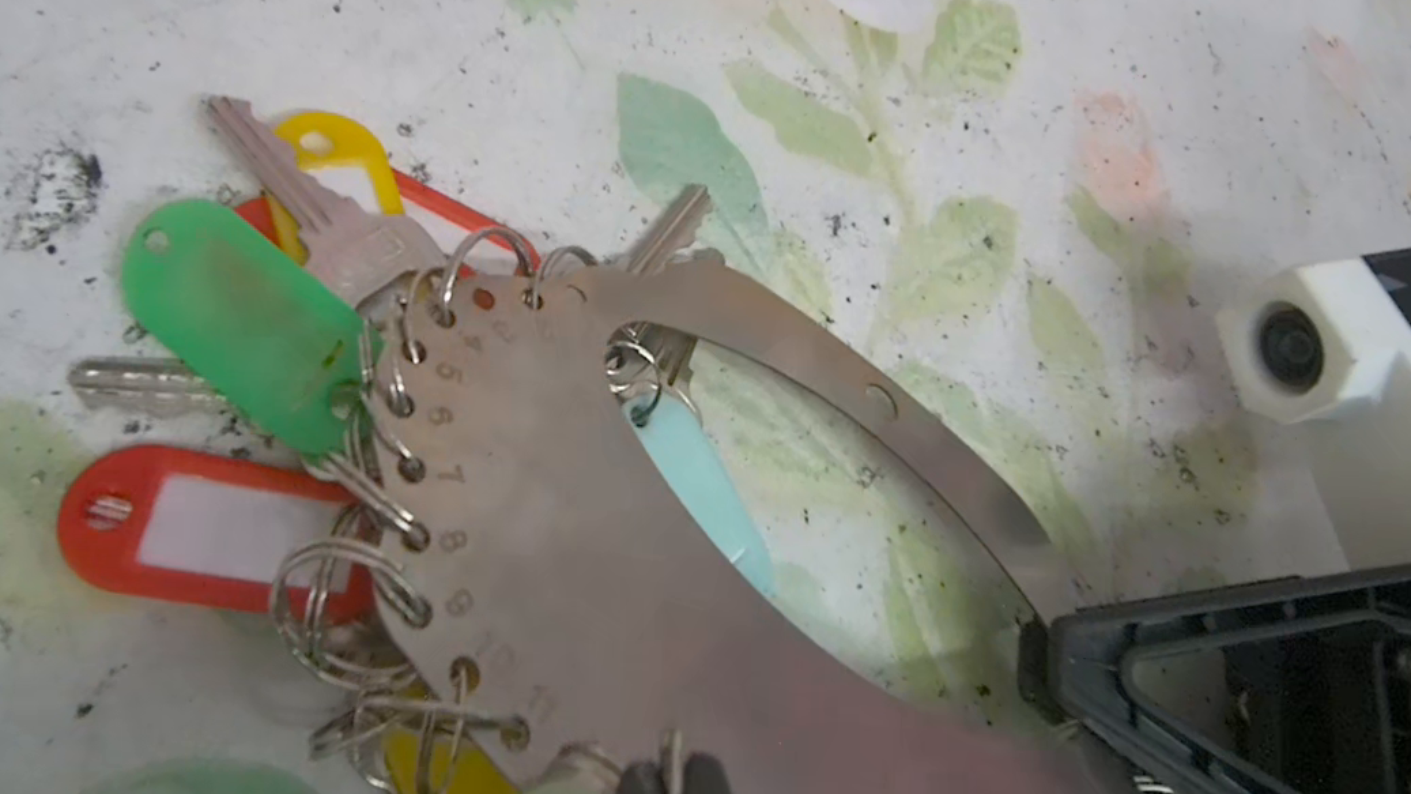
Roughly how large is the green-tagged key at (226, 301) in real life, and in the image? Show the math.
Real size ≈ 4.1 cm
Opposite edges: (138, 227), (336, 394)
Apparent size = √((336 − 138)² + (394 − 227)²) = 259 px
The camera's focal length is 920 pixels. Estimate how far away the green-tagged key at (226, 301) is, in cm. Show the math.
Distance = focal length × real size ÷ apparent size = 920 × 4.1 ÷ 259 = 14.6 cm
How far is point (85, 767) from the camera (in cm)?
12.9
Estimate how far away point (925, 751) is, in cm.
16.9
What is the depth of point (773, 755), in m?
0.152
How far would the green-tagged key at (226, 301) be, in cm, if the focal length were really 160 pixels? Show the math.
Distance = focal length × real size ÷ apparent size = 160 × 4.1 ÷ 259 = 2.5 cm
